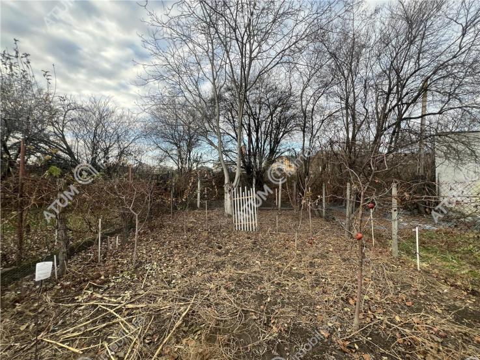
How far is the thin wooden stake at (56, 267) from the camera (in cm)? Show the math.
Opposite edges: (54, 254), (56, 279)
Physical size ≈ 33.9 cm
Apparent size = √((56 − 54)² + (279 − 254)²) = 25 px
Focal length ≈ 200 px
Distance from the camera = focal length × physical size ÷ apparent size = 200 × 33.9 ÷ 25 = 271.2 cm
